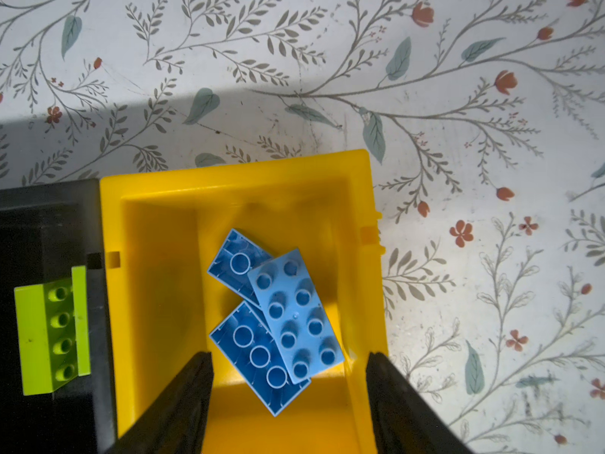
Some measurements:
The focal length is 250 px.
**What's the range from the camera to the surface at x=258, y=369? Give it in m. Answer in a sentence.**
In this image, the depth of the surface at x=258, y=369 is roughly 0.17 meters.

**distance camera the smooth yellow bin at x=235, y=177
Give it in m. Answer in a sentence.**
The estimated depth of the smooth yellow bin at x=235, y=177 from the camera is 0.11 meters.

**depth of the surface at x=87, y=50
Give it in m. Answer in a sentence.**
The distance between the lens and the surface at x=87, y=50 is 0.19 meters.

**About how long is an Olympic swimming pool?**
An Olympic swimming pool is 50 metres long.

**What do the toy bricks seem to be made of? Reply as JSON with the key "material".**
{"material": "plastic"}

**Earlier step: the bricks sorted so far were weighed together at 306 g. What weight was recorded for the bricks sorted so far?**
The recorded weight was 306 g.

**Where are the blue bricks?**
The blue bricks are inside the yellow bin.

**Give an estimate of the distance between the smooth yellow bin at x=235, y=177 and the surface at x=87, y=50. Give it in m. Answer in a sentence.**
The distance from the smooth yellow bin at x=235, y=177 to the surface at x=87, y=50 is 0.19 meters.

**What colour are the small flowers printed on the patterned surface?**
The small flowers are reddish-orange.

